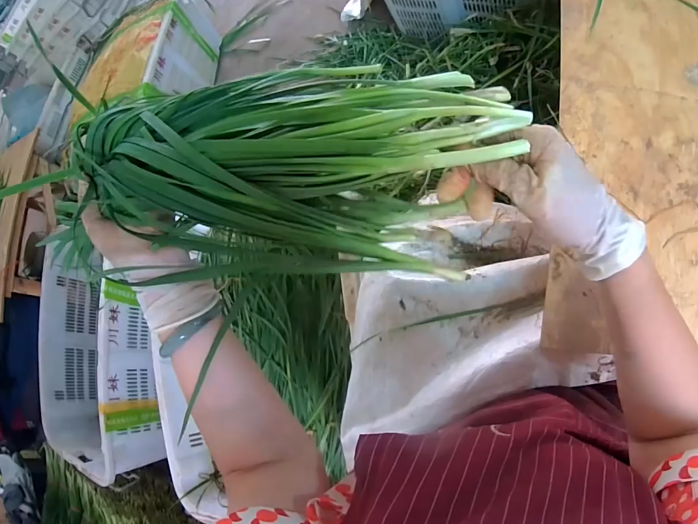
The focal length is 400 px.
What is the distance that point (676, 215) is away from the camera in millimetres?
303

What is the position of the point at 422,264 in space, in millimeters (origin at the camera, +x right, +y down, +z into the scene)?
(50, 2, 271)

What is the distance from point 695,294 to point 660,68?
0.922 feet

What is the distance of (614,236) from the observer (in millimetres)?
197

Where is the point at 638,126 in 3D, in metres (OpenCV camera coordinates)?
(0.306, -0.153, 0.333)

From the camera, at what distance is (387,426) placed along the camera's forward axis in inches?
15.56

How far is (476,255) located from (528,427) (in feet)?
0.861

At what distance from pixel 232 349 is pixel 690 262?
0.432 meters

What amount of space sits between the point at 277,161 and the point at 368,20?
3.574 ft

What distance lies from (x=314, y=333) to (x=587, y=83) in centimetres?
58.2

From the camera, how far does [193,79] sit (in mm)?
1187

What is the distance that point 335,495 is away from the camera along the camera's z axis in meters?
0.256

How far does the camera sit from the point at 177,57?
3.556ft

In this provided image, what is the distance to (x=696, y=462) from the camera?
15.7 centimetres

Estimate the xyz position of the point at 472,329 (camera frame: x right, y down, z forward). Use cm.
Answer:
(13.4, 7.6, 42.3)

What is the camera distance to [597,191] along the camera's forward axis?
0.196 meters

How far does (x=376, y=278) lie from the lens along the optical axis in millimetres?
470
